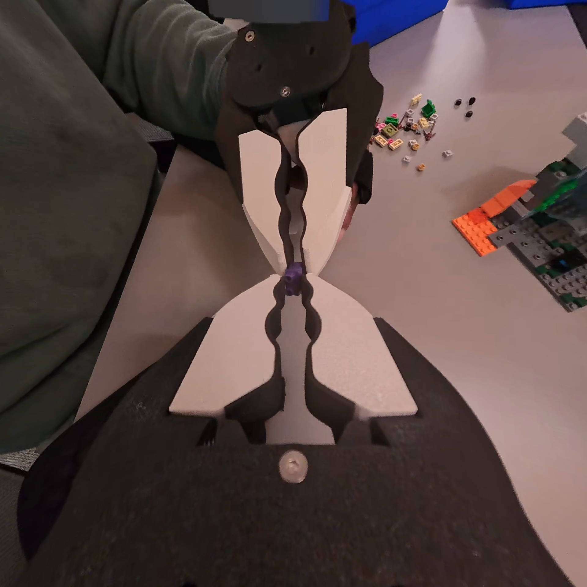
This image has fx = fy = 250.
Question: What's the camera depth reading for the point at x=493, y=205?
a: 419 millimetres b: 688 millimetres c: 255 millimetres d: 1129 millimetres
Answer: c

Question: ok so the point at x=18, y=122 and the point at x=197, y=405, which one is further away from the camera in this shot
a: the point at x=197, y=405 b: the point at x=18, y=122
Answer: b

Question: i need the depth for the point at x=5, y=234
a: 177 millimetres b: 107 millimetres
Answer: a

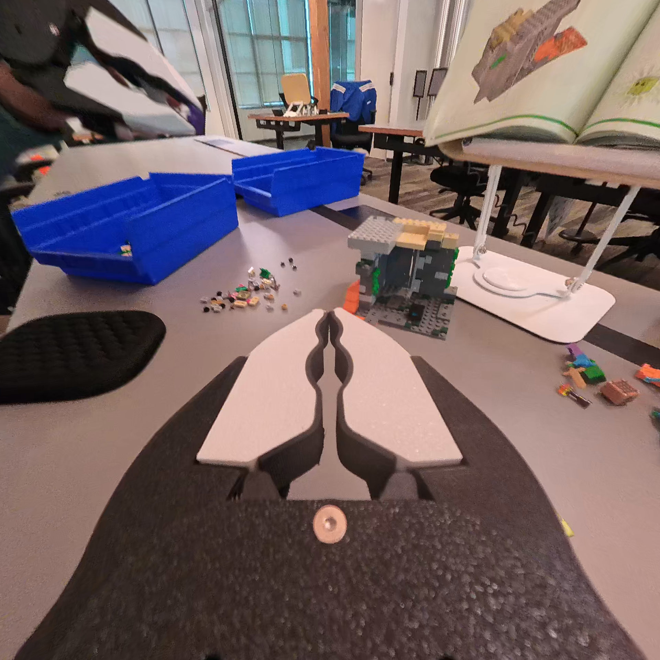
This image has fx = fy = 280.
Question: What's the camera depth reading for the point at x=333, y=486?
a: 203 millimetres b: 77 millimetres c: 125 millimetres d: 47 millimetres
Answer: a

Question: ok so the point at x=352, y=162 and the point at x=20, y=640, which one is further away from the camera in this shot
a: the point at x=20, y=640 b: the point at x=352, y=162
Answer: b

Question: i need the depth for the point at x=214, y=318
a: 363 millimetres b: 243 millimetres
Answer: a

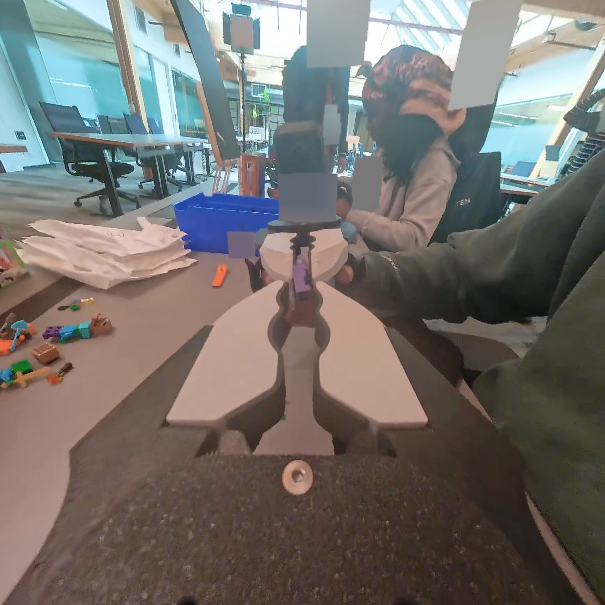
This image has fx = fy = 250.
Question: What's the camera depth reading for the point at x=395, y=403?
a: 68 millimetres b: 31 millimetres
Answer: a

Question: ok so the point at x=581, y=498 and the point at x=89, y=59, which one is further away from the camera in this shot
a: the point at x=581, y=498 b: the point at x=89, y=59
Answer: b

Question: i need the depth for the point at x=493, y=326
a: 1759 millimetres b: 940 millimetres
Answer: a

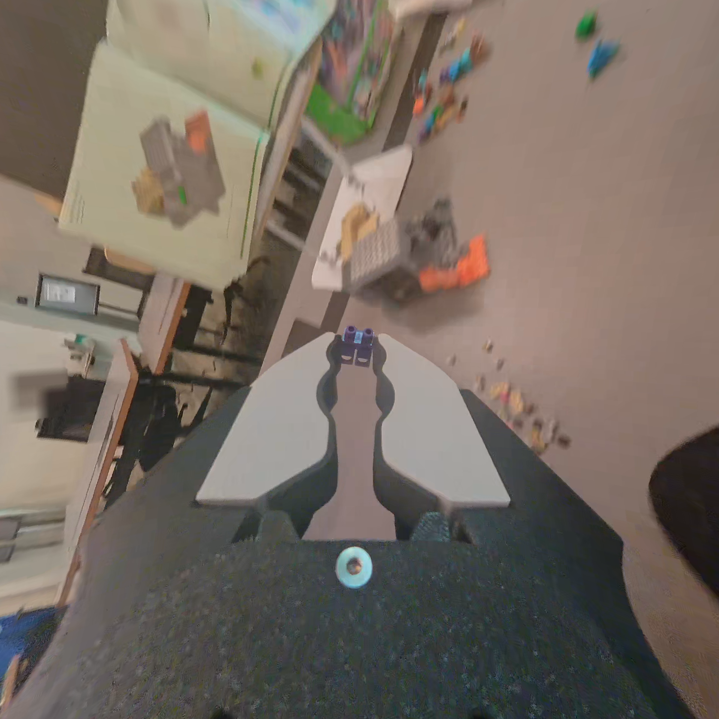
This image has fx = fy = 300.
Question: What's the camera depth reading for the point at x=126, y=360?
a: 729 millimetres b: 3415 millimetres c: 1578 millimetres
Answer: c

Question: ok so the point at x=90, y=212 and the point at x=702, y=399, which one is further away from the camera in this shot
a: the point at x=702, y=399 b: the point at x=90, y=212
Answer: b

Question: i need the depth for the point at x=253, y=378
a: 4107 millimetres b: 14696 millimetres c: 2171 millimetres d: 7769 millimetres
Answer: c

